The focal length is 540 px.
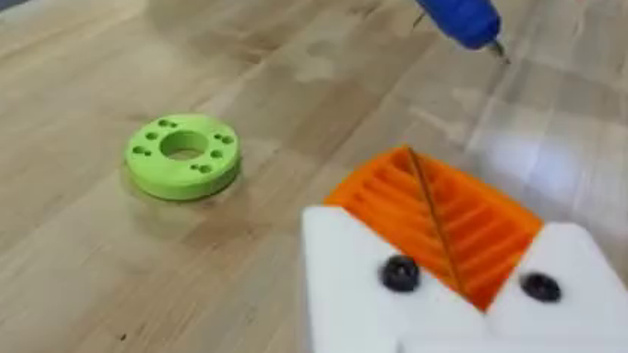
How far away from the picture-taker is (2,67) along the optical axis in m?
0.526

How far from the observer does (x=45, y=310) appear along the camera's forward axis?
325mm

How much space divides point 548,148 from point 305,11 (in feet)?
1.116

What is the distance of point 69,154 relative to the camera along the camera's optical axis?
434 millimetres

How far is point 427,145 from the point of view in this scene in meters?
0.488

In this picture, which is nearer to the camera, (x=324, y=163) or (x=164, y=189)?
(x=164, y=189)

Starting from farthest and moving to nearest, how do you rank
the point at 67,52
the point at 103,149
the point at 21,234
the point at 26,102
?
the point at 67,52 → the point at 26,102 → the point at 103,149 → the point at 21,234

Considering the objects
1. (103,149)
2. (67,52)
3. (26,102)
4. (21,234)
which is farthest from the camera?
(67,52)

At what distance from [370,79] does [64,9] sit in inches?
15.11

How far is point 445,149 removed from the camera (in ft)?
1.591

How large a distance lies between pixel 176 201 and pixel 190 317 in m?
0.103

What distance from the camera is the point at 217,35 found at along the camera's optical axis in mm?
614

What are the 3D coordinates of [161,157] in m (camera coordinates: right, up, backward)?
(-0.117, 0.015, -0.411)

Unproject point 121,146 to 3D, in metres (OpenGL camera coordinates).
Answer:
(-0.163, 0.025, -0.448)

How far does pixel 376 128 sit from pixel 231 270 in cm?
20.6

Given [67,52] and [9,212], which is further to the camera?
[67,52]

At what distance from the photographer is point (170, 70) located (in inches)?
21.52

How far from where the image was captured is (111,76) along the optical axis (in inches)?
20.77

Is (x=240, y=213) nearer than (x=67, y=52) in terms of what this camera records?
Yes

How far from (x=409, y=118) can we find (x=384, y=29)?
0.188m

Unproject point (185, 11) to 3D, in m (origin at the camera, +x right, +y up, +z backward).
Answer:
(-0.160, 0.206, -0.657)

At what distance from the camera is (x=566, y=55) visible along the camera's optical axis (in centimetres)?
64.2

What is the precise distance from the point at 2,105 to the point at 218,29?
0.826 feet
